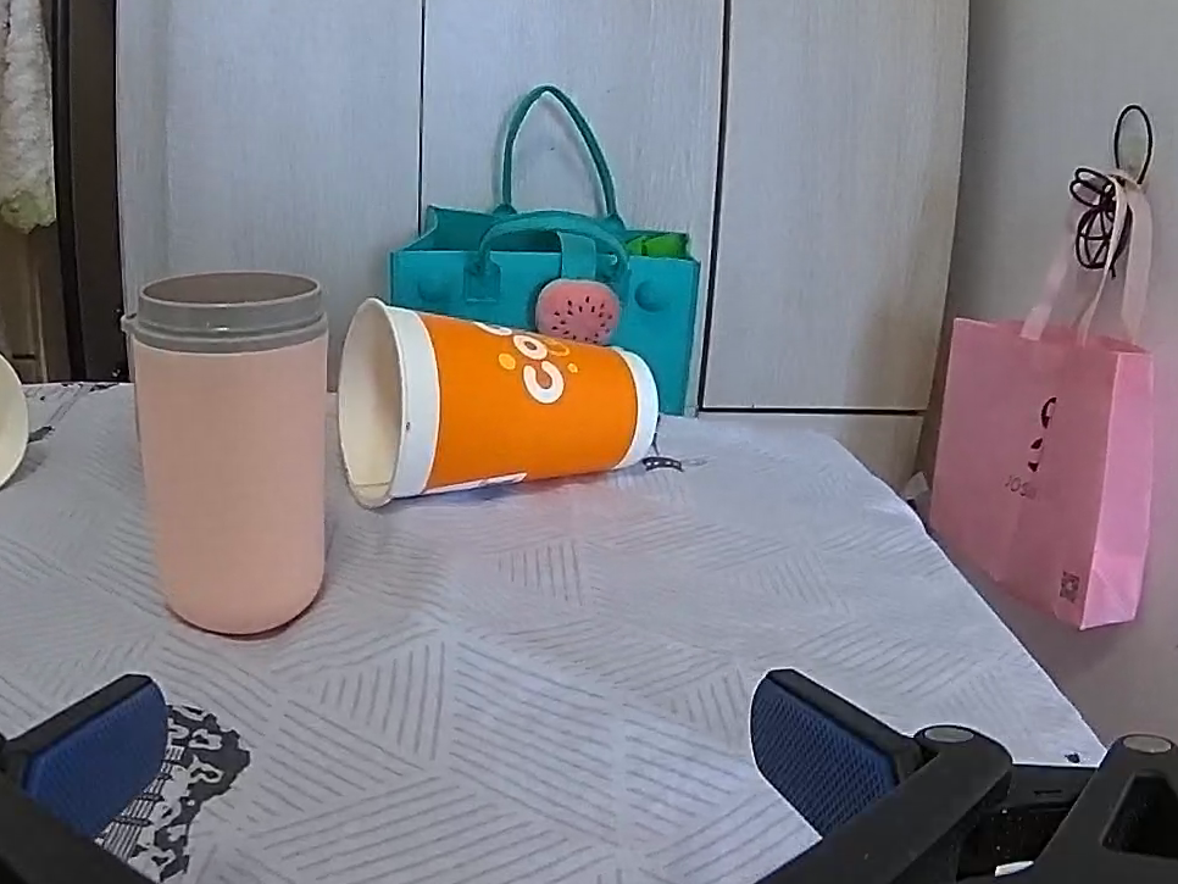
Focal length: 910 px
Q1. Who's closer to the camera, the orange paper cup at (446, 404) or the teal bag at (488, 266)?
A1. orange paper cup

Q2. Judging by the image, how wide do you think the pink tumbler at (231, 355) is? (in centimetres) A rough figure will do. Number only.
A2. 6

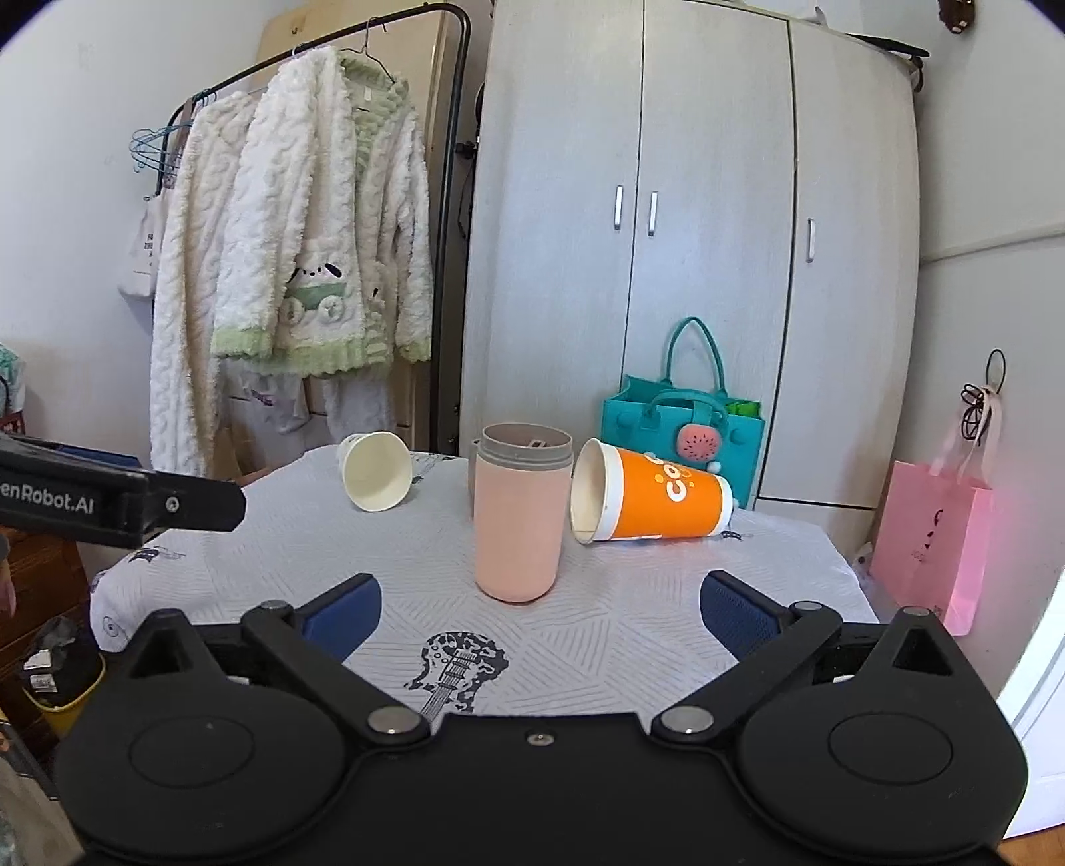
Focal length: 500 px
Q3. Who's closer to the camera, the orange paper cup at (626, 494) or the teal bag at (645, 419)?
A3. orange paper cup

